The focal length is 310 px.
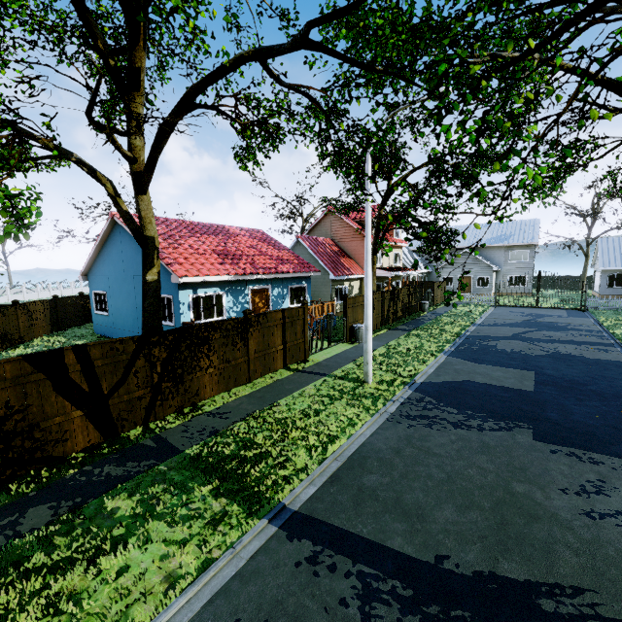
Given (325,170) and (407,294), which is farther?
(407,294)

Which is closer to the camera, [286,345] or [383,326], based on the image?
[286,345]

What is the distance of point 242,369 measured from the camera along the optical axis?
35.6 ft

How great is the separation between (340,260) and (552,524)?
2286 centimetres

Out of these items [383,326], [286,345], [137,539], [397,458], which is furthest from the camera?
[383,326]

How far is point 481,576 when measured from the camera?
4207 millimetres

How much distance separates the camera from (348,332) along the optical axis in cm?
1680

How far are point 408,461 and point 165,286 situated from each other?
1239cm

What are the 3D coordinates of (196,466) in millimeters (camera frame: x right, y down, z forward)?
(-2418, 3283, 6586)

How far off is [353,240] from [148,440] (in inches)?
947

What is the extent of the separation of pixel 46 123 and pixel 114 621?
7.86 metres

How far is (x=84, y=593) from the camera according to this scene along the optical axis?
4.08 meters

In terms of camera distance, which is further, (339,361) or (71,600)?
(339,361)

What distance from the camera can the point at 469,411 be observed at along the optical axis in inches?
353

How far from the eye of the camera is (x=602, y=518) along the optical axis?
16.8 ft

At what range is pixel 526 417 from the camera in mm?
8531

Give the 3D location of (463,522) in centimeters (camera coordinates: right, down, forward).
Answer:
(250, 347, 511)

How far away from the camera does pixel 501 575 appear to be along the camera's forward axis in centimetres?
421

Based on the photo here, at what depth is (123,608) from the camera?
12.6ft

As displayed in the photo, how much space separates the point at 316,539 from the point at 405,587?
1389 millimetres

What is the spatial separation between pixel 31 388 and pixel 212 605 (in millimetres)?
5436

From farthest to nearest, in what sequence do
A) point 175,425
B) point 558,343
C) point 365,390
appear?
point 558,343, point 365,390, point 175,425

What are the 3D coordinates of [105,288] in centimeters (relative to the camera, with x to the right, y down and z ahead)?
(-1198, -133, 1812)
